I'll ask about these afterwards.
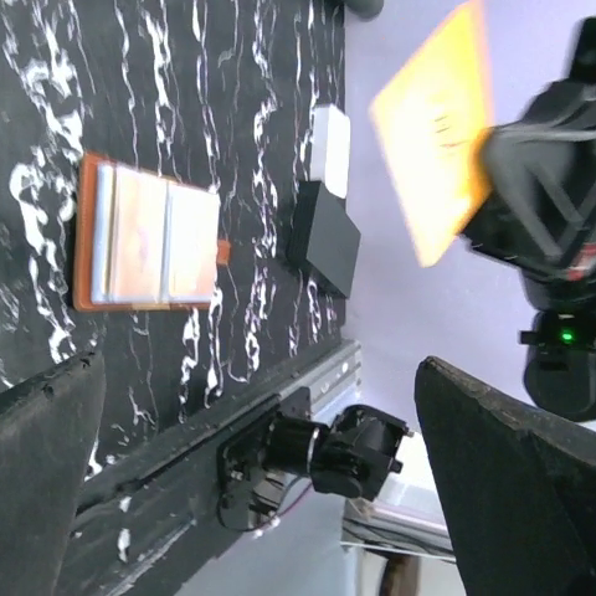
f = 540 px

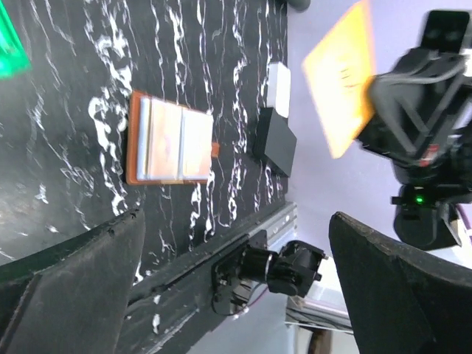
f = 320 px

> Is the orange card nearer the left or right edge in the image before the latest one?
right
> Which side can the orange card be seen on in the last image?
right
